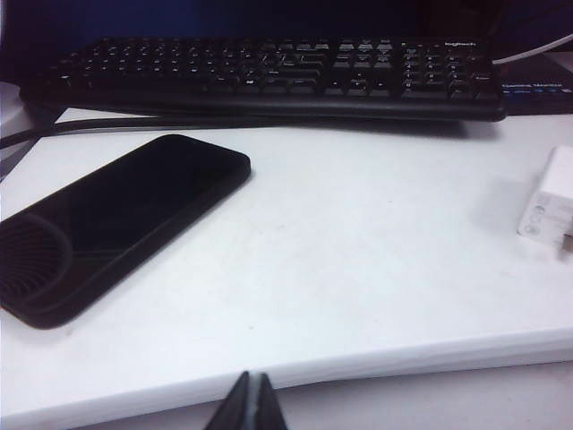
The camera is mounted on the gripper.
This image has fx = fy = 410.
camera depth of the spot at (x=317, y=51) (centimetres) ... 41
estimated 3D distance, the spot at (x=31, y=321) to the spot at (x=246, y=261) (centimetres) ... 10
the spot at (x=153, y=386) to the spot at (x=47, y=186) dist (centimetres) ... 18
depth at the spot at (x=47, y=186) (centimetres) ... 28
the spot at (x=31, y=321) vs the spot at (x=495, y=150) farther ... spot at (x=495, y=150)
3D dist the spot at (x=495, y=150) to the spot at (x=317, y=51) (centimetres) ... 20
